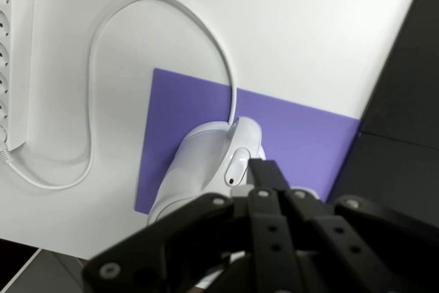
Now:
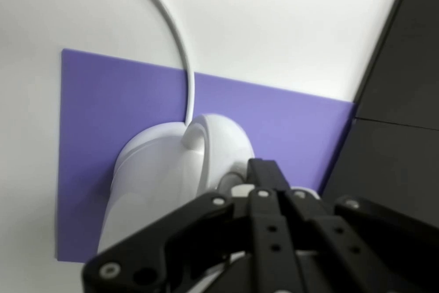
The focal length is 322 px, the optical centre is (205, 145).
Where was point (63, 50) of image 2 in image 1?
[154, 69]
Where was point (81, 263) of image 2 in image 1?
[150, 216]
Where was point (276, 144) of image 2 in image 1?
[296, 146]
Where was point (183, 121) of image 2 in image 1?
[227, 121]
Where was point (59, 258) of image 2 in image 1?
[135, 209]
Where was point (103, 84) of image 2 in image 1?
[176, 92]
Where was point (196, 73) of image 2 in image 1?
[237, 89]
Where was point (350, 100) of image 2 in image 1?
[357, 118]
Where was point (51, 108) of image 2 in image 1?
[143, 104]
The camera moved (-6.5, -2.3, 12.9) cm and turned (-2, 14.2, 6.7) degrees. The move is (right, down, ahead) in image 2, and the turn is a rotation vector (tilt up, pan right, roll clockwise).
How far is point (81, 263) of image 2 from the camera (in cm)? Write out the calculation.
In image 1: (150, 216)
Lens distortion: small
Without the rotation = (150, 216) rotated by (2, -14.2, -6.7) degrees = (72, 220)
Parallax in y = 220 - 263 = -43 px
Pixels from centre = 220 - 145 = 75 px
Depth = (focal length × move down - pixels from centre × move ahead) / parallax = (322 × (-2.3) - 75 × 12.9) / (-43) = (-740.6 - 967.5) / (-43) = -1708.1 / (-43) = 39.7 cm
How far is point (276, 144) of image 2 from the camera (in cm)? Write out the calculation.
In image 1: (296, 146)
Lens distortion: small
Without the rotation = (296, 146) rotated by (2, -14.2, -6.7) degrees = (213, 129)
Parallax in x = 213 - 276 = -63 px
Pixels from centre = 213 - 205 = 8 px
Depth = (focal length × move right - pixels from centre × move ahead) / parallax = (322 × (-6.5) - 8 × 12.9) / (-63) = (-2093 - 103.2) / (-63) = -2196.2 / (-63) = 34.9 cm
